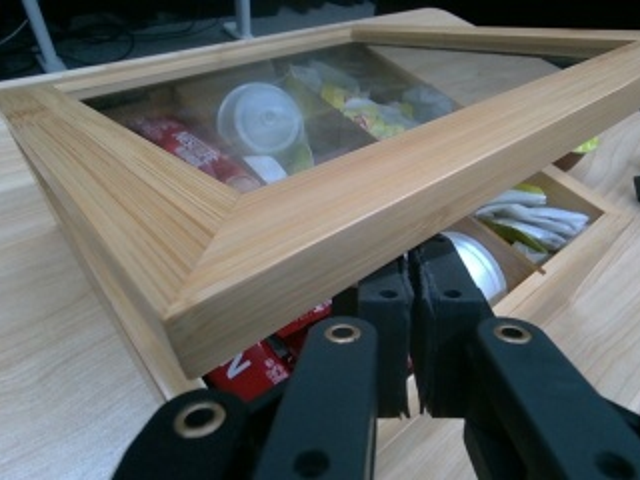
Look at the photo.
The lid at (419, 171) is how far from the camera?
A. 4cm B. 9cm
B
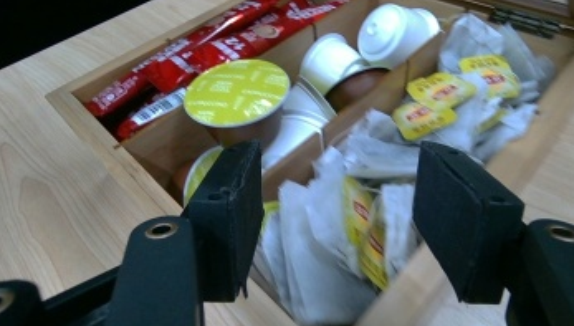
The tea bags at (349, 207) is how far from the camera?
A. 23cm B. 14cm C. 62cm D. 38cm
B
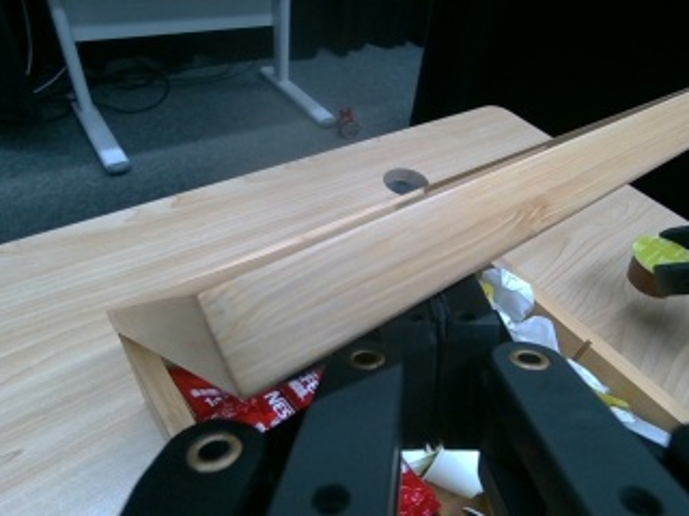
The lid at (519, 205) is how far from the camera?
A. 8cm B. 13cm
A
